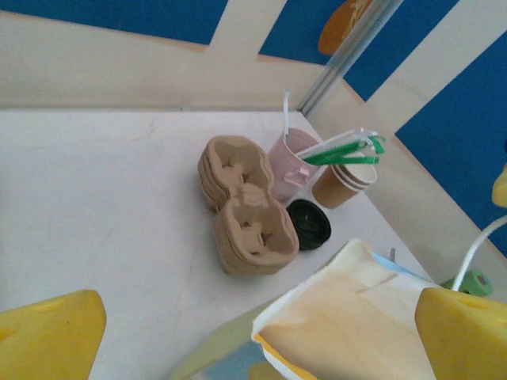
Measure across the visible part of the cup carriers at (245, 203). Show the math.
True size ≈ 21.9 cm
Opposite edges: (226, 135), (266, 274)
Apparent size = √((266 - 226)² + (274 - 135)²) = 145 px
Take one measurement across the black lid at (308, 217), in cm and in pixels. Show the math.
True size ≈ 9.1 cm
Opposite edges: (302, 199), (318, 247)
Apparent size = √((318 - 302)² + (247 - 199)²) = 51 px
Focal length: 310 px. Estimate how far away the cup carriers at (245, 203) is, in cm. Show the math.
Depth = focal length × true size / apparent size = 310 × 21.9 / 145 = 46.8 cm
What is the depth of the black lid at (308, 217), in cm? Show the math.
Depth = focal length × true size / apparent size = 310 × 9.1 / 51 = 55.3 cm
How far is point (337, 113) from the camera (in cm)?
86.5
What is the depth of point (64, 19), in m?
0.41
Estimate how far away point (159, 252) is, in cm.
41.7
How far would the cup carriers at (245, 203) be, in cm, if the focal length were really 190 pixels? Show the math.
Depth = focal length × true size / apparent size = 190 × 21.9 / 145 = 28.7 cm
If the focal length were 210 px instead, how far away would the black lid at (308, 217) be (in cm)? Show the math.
Depth = focal length × true size / apparent size = 210 × 9.1 / 51 = 37.5 cm
